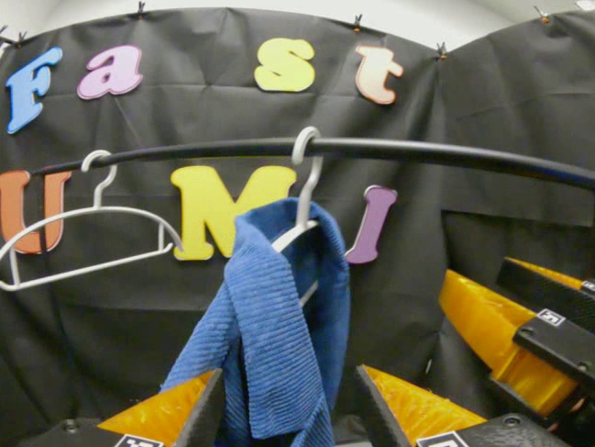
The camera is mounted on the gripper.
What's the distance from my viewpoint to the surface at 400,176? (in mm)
914 mm

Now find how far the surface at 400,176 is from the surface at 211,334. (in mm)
905 mm

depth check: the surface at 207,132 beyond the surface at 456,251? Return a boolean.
False

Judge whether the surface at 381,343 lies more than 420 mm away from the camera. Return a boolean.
True

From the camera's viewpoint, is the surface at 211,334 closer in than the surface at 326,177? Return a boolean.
True

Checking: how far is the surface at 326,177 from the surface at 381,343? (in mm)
675 mm

